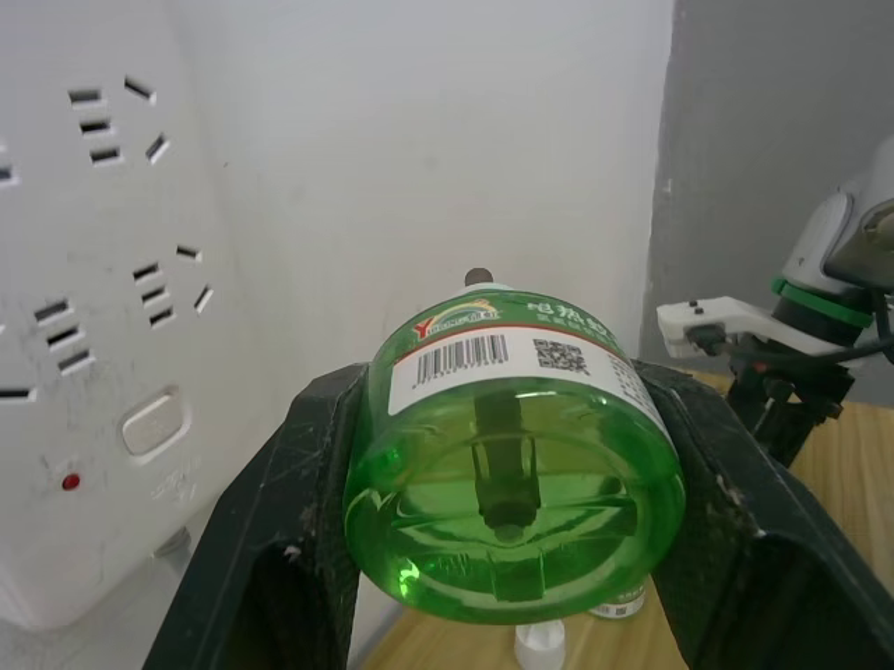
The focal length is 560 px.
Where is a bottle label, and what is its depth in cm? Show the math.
Position in the image: (551, 341)
Endpoints: (406, 350), (630, 366)
Apparent span = √((630 - 406)² + (366 - 350)²) = 225 px
Real span ≈ 3.1 cm
Distance from the camera = focal length × real span / apparent span = 560 × 3.1 / 225 = 7.7 cm
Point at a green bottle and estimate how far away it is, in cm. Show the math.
Position in the image: (513, 492)
Endpoints: (356, 428), (684, 494)
Apparent span = √((684 - 356)² + (494 - 428)²) = 335 px
Real span ≈ 4.2 cm
Distance from the camera = focal length × real span / apparent span = 560 × 4.2 / 335 = 7.0 cm
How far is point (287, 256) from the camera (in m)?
0.22
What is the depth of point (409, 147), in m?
0.27
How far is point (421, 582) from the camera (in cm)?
7.7
